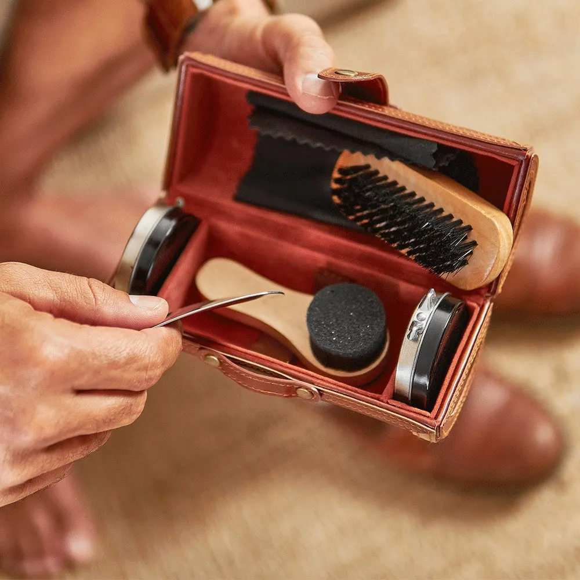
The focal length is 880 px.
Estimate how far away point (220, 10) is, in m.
0.574
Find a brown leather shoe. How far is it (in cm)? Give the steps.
Pixel: (479, 439)
Opposite edges: (345, 424), (561, 434)
Size in pixels = sqrt((561 - 345)^2 + (434 - 424)^2) = 216 px
Real size ≈ 14.2 cm
Distance = focal length * real size / size in pixels = 880 * 14.2 / 216 = 57.9 cm
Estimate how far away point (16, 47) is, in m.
0.601
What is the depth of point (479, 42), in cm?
73.5
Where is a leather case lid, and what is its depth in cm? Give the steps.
Pixel: (489, 151)
Opposite edges: (179, 84), (533, 174)
Size in pixels = sqrt((533 - 179)^2 + (174 - 84)^2) = 365 px
Real size ≈ 19.6 cm
Distance = focal length * real size / size in pixels = 880 * 19.6 / 365 = 47.3 cm
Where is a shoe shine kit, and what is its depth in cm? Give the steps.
Pixel: (330, 242)
Opposite edges: (168, 163), (487, 317)
Size in pixels = sqrt((487 - 168)^2 + (317 - 163)^2) = 354 px
Real size ≈ 19.9 cm
Distance = focal length * real size / size in pixels = 880 * 19.9 / 354 = 49.5 cm
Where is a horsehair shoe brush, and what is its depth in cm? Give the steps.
Pixel: (425, 217)
Opposite edges: (334, 169), (505, 261)
Size in pixels = sqrt((505 - 334)^2 + (261 - 169)^2) = 194 px
Real size ≈ 10.5 cm
Distance = focal length * real size / size in pixels = 880 * 10.5 / 194 = 47.6 cm
